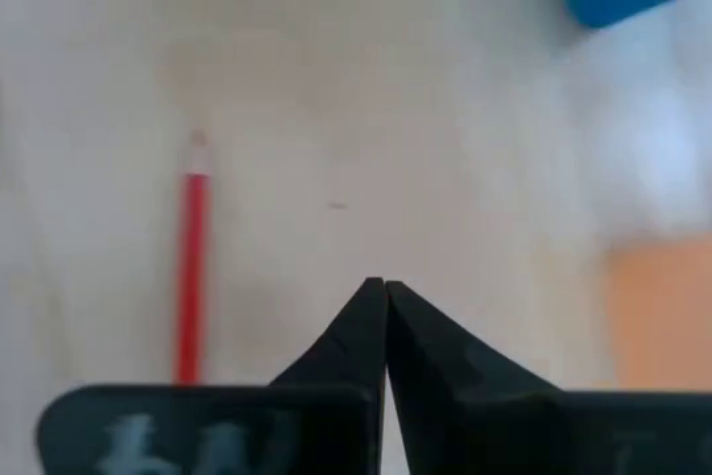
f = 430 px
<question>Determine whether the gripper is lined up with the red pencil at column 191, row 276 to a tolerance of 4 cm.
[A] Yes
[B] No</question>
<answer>B</answer>
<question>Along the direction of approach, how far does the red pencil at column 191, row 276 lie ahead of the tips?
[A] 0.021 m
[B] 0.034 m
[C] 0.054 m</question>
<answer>B</answer>
